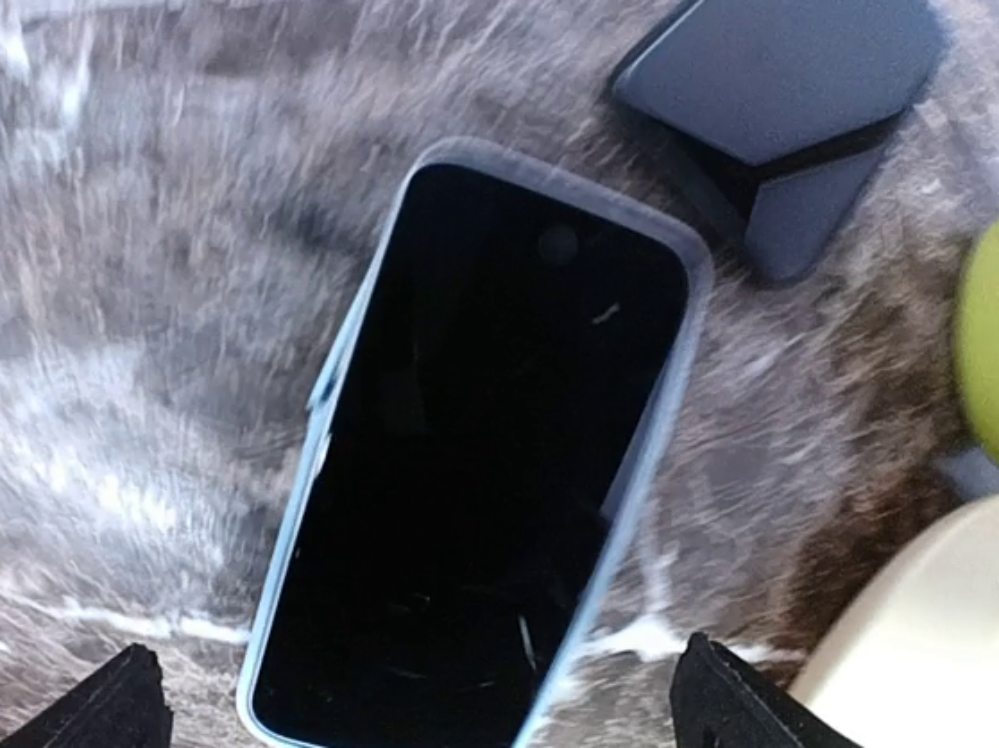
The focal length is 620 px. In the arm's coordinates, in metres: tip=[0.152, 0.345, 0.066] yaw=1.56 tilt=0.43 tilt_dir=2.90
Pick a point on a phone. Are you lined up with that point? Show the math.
Phone: pixel (495, 401)
Going straight down, the gripper lands at: (405, 603)
Error right in the picture ≈ 0.019 m
Error up in the picture ≈ 0.046 m
Picture right, in the arm's axes = (cos(yaw), sin(yaw)) = (cos(1.56), sin(1.56)) = (0.011, 1.000)
Picture up, in the arm's axes = (-sin(yaw), cos(yaw)) = (-1.000, 0.011)
Move = error right · picture right + error up · picture up = 0.019 · (0.011, 1.000) + 0.046 · (-1.000, 0.011) = (-0.046, 0.020) m
Goal = tip + move = (0.152, 0.345) + (-0.046, 0.020) = (0.106, 0.365) m
Distance to move = √((-0.046)² + 0.020²) = 0.050 m
Lined up (within 0.02 m)? 0.050 ≥ 0.02, so no
